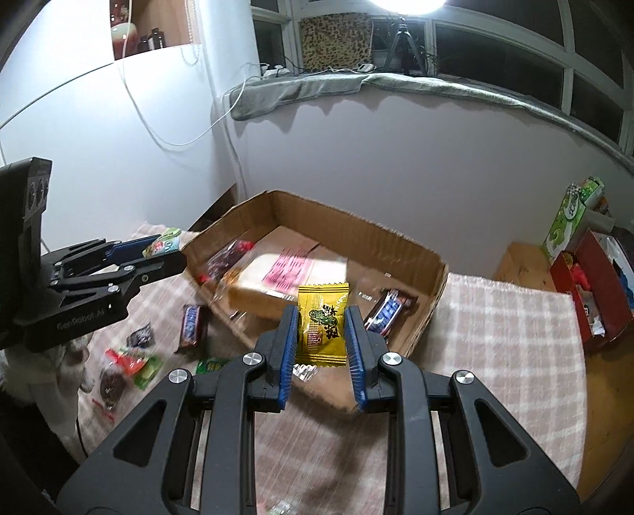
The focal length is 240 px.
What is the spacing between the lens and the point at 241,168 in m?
0.775

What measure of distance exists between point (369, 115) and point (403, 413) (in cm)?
63.2

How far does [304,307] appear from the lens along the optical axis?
12.3 cm

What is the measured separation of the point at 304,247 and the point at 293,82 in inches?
19.11

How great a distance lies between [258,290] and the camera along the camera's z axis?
208mm

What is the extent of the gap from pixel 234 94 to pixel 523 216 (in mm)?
948

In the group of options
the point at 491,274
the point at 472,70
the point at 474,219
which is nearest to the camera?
the point at 474,219

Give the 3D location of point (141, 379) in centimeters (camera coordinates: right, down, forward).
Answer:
(-20.2, 14.8, 19.6)

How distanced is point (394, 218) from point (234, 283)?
60.8cm

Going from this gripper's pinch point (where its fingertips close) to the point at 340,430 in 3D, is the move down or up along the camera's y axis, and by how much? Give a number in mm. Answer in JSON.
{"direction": "down", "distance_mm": 116}

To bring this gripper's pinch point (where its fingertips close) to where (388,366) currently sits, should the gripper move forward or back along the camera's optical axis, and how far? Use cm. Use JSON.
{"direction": "back", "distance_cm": 5.6}

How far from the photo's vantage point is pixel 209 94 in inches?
22.94

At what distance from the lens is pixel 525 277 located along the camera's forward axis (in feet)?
1.707

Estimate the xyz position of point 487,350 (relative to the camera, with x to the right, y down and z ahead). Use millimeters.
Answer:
(175, 103, 192)

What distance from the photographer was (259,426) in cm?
17.1

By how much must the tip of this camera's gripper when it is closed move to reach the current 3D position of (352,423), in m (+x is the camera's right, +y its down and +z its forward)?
(0.028, 0.110, 0.040)

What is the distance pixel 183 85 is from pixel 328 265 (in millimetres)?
648

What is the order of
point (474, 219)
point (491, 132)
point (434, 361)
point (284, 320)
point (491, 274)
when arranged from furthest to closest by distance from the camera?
1. point (491, 274)
2. point (474, 219)
3. point (491, 132)
4. point (434, 361)
5. point (284, 320)

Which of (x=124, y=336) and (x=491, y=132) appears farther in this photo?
(x=491, y=132)

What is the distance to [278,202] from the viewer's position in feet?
1.125

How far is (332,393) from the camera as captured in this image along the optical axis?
0.186 meters

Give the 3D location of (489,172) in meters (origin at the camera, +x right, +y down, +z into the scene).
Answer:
(0.462, -0.211, 0.519)

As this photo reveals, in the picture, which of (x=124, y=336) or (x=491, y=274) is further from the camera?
(x=491, y=274)

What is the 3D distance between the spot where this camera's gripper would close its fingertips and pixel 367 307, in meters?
0.132

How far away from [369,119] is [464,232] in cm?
44.4

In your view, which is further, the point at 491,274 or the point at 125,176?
the point at 491,274

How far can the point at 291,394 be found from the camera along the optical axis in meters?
0.194
